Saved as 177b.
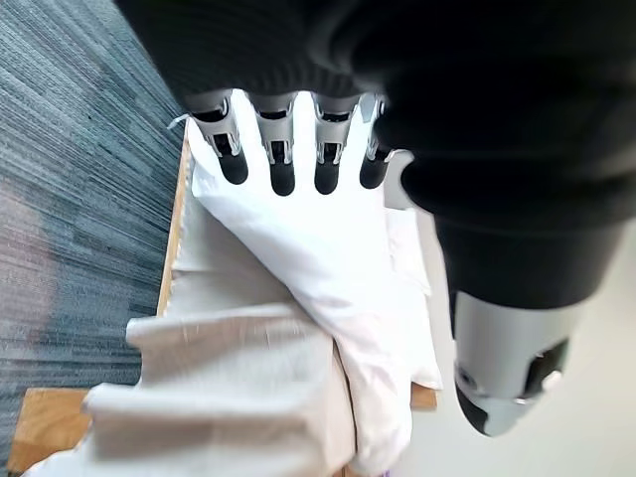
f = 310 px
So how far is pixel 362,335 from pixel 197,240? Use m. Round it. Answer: 0.31 m.
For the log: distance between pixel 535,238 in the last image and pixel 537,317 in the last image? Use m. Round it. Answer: 0.02 m.
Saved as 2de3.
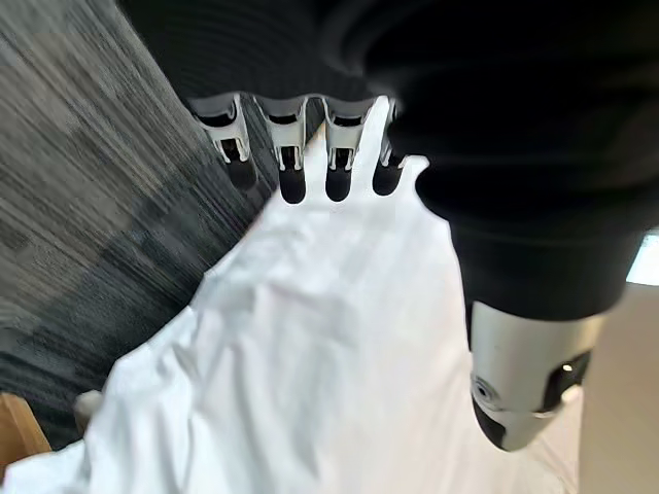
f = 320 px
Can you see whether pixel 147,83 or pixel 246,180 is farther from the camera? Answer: Pixel 147,83.
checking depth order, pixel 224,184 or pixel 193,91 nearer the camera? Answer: Pixel 193,91.
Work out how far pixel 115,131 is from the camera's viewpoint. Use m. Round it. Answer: 0.54 m.
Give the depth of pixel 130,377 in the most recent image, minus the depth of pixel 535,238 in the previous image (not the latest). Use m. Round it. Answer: 0.26 m.
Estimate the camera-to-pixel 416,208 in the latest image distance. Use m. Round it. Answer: 0.34 m.
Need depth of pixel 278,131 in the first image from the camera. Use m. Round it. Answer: 0.14 m.
